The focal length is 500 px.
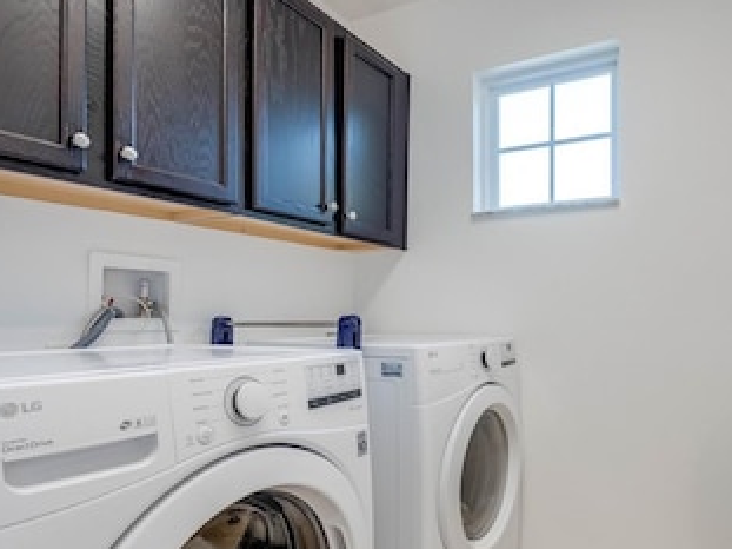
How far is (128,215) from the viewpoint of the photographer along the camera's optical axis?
5.51ft

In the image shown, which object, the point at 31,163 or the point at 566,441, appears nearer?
the point at 31,163

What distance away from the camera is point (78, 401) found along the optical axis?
0.69m

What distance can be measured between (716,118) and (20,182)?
1.77m

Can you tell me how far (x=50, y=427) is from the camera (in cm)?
66

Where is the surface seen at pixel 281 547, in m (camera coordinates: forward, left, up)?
(0.95, 0.13, -0.51)

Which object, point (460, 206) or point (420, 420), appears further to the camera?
point (460, 206)

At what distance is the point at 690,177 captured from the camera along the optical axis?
1345 millimetres

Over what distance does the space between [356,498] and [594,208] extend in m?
1.18

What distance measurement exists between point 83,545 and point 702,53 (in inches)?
72.1

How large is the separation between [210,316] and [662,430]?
59.3 inches

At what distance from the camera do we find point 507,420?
1.53 metres

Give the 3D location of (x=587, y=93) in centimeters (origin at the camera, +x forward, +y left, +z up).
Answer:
(171, -83, 66)

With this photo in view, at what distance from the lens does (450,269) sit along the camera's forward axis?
1.89m

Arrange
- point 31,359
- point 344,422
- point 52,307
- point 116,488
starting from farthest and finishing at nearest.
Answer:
point 52,307, point 31,359, point 344,422, point 116,488

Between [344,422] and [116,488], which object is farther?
[344,422]

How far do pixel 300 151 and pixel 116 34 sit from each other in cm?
50

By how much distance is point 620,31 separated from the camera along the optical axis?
5.11ft

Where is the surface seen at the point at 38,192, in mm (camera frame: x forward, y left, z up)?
(1435, 678, 169)

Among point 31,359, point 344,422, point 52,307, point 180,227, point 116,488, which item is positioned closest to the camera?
point 116,488

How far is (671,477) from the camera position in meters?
1.29

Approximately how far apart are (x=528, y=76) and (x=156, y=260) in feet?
4.60

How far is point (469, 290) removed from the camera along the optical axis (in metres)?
1.83
